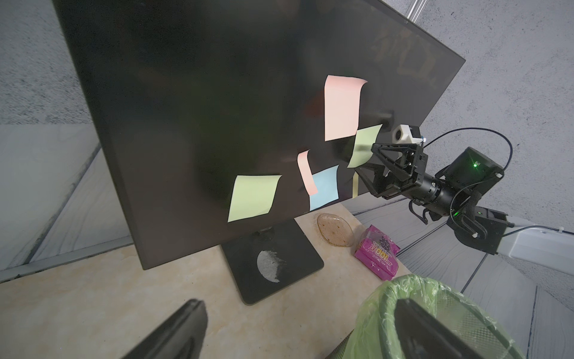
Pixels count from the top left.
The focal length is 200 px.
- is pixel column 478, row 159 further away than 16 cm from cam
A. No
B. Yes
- B
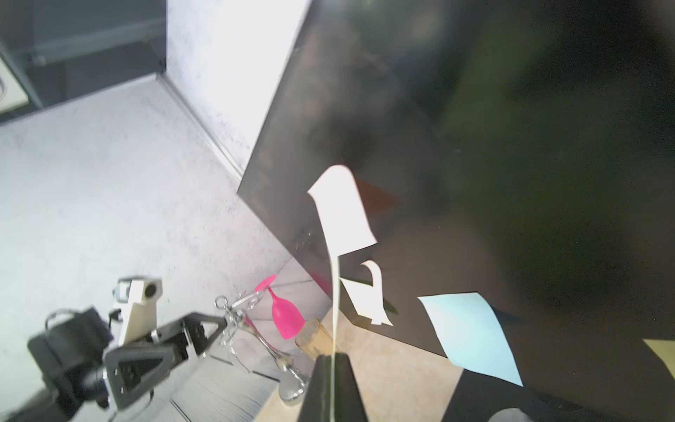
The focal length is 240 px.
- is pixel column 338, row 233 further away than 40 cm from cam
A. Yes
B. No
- B
